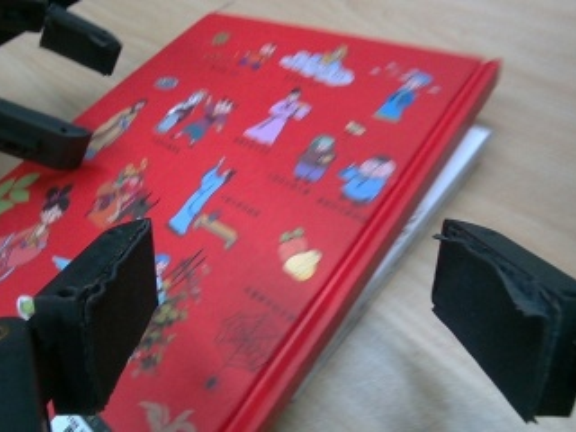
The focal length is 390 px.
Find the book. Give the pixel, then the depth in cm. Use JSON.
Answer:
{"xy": [260, 180], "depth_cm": 16.2}

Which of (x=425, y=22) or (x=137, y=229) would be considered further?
(x=425, y=22)

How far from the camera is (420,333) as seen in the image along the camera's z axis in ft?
0.47

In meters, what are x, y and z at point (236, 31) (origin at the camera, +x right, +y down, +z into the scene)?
(-0.032, -0.113, 0.238)

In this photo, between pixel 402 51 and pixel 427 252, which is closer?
pixel 427 252

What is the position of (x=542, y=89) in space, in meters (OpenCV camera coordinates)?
(0.130, -0.065, 0.208)

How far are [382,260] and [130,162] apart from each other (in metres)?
0.12

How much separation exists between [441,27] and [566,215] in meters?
0.15

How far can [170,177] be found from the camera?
0.567 ft

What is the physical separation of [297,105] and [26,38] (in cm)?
31.5

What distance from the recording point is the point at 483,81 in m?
0.18

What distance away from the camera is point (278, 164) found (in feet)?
0.55

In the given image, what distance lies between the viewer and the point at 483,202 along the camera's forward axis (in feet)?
0.57

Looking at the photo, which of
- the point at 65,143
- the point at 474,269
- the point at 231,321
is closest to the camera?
the point at 474,269

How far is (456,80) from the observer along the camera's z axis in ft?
0.59

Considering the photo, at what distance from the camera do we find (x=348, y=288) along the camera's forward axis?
11.5cm

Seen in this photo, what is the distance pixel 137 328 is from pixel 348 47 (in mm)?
180

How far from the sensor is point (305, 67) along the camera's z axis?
0.20 meters
